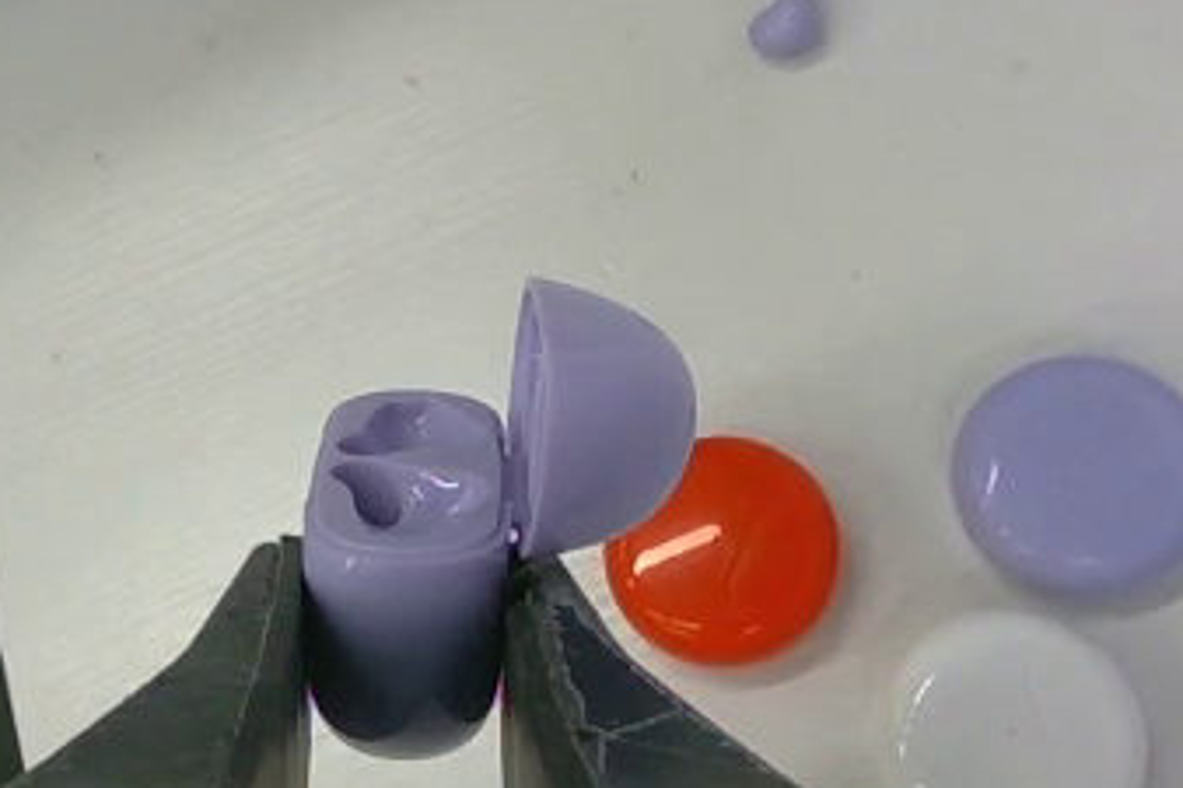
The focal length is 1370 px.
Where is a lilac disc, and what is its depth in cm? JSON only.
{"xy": [1079, 460], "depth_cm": 26.8}
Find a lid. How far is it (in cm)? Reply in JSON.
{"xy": [596, 390], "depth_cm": 12.8}
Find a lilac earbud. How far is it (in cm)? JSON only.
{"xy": [785, 33], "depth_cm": 32.8}
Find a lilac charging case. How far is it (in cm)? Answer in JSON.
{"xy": [425, 495], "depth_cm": 13.5}
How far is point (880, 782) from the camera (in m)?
0.276
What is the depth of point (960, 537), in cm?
28.8
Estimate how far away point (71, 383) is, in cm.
36.0
